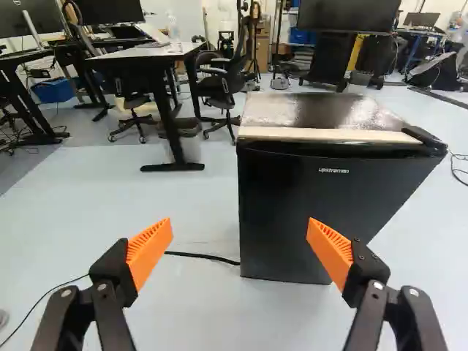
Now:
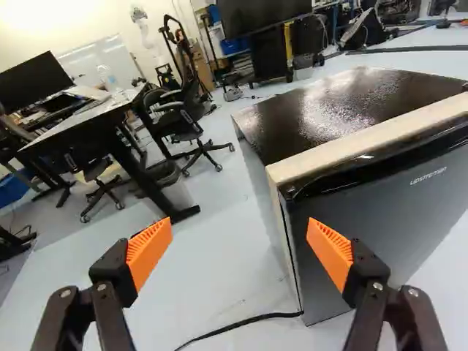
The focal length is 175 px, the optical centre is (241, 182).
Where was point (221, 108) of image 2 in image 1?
[263, 92]
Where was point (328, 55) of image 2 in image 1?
[389, 82]
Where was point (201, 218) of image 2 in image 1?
[202, 175]
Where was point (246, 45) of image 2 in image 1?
[313, 41]
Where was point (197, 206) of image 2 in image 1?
[203, 165]
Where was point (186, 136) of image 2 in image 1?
[218, 103]
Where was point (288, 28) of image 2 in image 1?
[361, 40]
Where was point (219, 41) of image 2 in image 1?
[289, 26]
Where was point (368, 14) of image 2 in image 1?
[448, 58]
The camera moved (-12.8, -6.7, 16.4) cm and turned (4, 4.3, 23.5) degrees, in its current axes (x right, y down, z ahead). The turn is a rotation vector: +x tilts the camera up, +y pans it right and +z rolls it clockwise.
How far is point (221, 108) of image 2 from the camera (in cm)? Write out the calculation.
Match in image 1: (263, 92)
Lens distortion: small
Without the rotation = (263, 92) rotated by (-4, -4.3, -23.5) degrees = (216, 108)
Disparity in x = 216 - 221 = -5 px, too small to triangulate
Depth ≈ 329.1 cm
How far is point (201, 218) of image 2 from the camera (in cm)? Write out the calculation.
Match in image 1: (202, 175)
Lens distortion: small
Without the rotation = (202, 175) rotated by (-4, -4.3, -23.5) degrees = (191, 206)
Disparity in y = 206 - 218 = -12 px
Pixels from centre = 206 - 182 = 24 px
Depth = (focal length × move down - pixels from centre × move ahead) / disparity = (175 × (-6.7) - 24 × 16.4) / (-12) = (-1172.5 - 393.6) / (-12) = -1566.1 / (-12) = 130.5 cm
